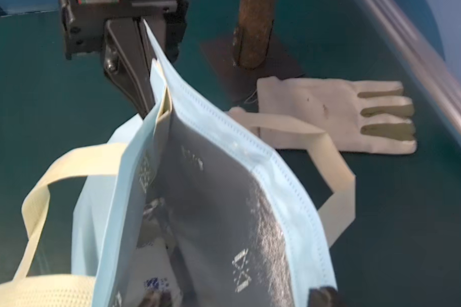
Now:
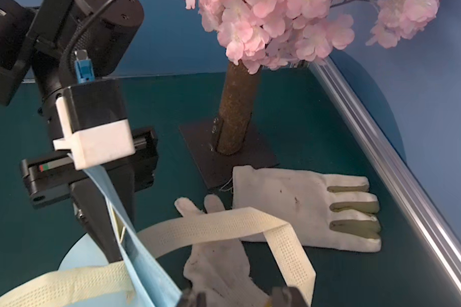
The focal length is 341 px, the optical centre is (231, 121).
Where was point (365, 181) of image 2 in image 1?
[399, 85]
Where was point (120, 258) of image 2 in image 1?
moved
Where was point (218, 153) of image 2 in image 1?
[241, 67]
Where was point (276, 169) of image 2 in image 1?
[302, 79]
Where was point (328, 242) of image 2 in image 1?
[359, 146]
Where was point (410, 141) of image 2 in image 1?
[450, 36]
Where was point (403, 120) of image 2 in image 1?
[442, 13]
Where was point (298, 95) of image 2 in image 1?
[322, 3]
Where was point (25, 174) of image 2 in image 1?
moved
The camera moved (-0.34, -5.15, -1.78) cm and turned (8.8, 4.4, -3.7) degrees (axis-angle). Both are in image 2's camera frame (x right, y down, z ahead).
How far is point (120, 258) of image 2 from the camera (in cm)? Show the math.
In image 1: it moved, so can't triangulate
Estimated depth ≈ 24.3 cm
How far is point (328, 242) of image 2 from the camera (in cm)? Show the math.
In image 1: (359, 146)
Lens distortion: small, but non-square pixels can throw off triangulation
Estimated depth ≈ 53.9 cm
